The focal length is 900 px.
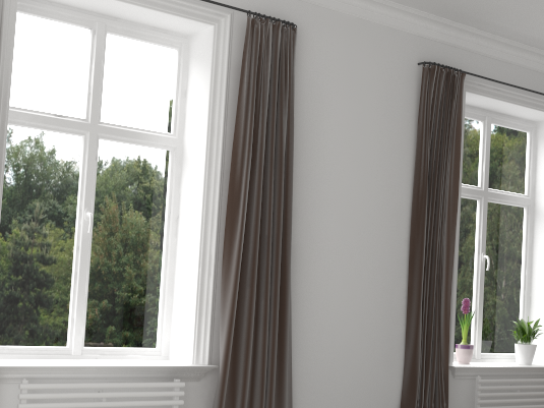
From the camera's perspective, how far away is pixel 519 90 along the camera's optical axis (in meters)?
6.63

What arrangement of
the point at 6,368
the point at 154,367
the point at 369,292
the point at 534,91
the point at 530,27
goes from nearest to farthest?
the point at 6,368, the point at 154,367, the point at 369,292, the point at 530,27, the point at 534,91

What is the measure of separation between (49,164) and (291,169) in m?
1.36

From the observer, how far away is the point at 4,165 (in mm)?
4552

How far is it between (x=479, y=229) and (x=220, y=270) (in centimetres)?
251

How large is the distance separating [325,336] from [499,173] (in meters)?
2.31

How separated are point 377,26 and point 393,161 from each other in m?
0.88

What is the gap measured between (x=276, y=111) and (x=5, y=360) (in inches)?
79.1

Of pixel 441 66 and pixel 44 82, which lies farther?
pixel 441 66

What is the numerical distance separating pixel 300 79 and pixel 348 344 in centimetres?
167

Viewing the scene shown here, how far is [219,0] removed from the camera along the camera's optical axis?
524 cm

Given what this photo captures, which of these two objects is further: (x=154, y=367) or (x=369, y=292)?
(x=369, y=292)

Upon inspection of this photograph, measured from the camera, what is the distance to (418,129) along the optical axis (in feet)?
19.7

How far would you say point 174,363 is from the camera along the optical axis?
16.5ft

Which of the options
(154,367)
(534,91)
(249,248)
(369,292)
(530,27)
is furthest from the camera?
(534,91)

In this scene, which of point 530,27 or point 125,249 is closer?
point 125,249

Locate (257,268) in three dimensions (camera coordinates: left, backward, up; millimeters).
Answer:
(80, -5170, -368)

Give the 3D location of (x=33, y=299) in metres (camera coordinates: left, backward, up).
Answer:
(1.28, -4.92, -0.52)

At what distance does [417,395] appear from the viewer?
5796mm

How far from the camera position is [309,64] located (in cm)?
558

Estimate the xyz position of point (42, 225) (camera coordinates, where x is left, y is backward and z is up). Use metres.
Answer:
(1.24, -4.97, -0.12)

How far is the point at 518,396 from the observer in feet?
21.2

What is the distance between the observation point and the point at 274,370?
5077 mm
